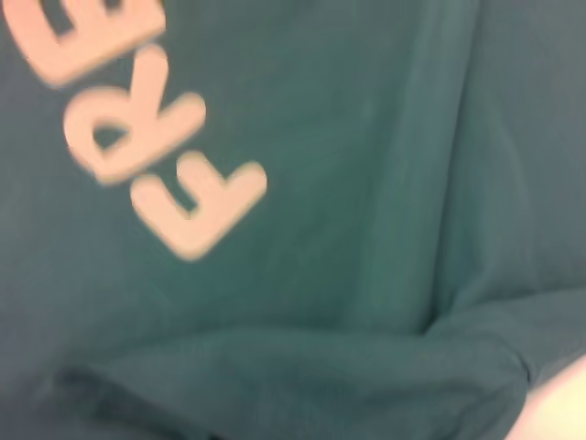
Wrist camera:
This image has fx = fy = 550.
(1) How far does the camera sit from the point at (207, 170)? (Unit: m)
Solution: 0.215 m, roughly.
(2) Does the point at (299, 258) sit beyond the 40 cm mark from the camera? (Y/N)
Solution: N
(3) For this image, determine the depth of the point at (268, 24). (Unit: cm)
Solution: The camera is 23.3 cm from the point at (268, 24).
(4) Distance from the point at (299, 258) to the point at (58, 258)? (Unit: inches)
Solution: Around 3.5 in.
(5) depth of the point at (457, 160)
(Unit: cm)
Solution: Looks like 25.2 cm.
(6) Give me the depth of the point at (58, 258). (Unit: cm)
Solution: 19.2 cm.
